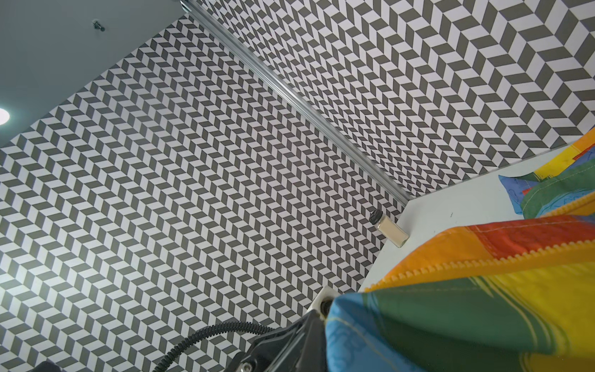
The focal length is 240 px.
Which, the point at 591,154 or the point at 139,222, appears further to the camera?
the point at 139,222

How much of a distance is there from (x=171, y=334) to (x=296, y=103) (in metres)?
0.717

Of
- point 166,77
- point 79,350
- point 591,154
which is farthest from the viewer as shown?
point 166,77

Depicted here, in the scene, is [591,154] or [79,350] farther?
[79,350]

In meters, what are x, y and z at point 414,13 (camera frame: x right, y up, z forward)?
(0.204, 0.280, 0.403)

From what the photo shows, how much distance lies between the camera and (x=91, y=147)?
26.96 inches

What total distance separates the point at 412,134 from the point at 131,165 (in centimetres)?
76.0

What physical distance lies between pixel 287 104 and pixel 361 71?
0.323 metres

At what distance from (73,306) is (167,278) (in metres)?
0.190

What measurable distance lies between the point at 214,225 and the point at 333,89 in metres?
0.496

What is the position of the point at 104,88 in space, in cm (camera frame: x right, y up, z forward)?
(-52.2, 24.6, 72.4)

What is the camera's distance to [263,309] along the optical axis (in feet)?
2.238

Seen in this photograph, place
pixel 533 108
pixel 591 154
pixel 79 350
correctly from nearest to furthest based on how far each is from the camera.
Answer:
pixel 591 154 < pixel 533 108 < pixel 79 350

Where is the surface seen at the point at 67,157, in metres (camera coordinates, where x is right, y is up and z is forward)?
(-0.572, 0.063, 0.668)

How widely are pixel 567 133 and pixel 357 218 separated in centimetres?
54.0

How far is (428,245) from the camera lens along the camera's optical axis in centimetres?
8.8

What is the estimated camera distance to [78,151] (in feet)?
2.221

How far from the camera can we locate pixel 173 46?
79.4cm

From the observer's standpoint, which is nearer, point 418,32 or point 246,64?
point 418,32

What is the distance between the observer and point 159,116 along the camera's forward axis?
739 millimetres

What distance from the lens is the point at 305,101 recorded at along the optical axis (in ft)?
2.596

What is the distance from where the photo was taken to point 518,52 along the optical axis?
0.344 meters

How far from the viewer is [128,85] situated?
741 mm
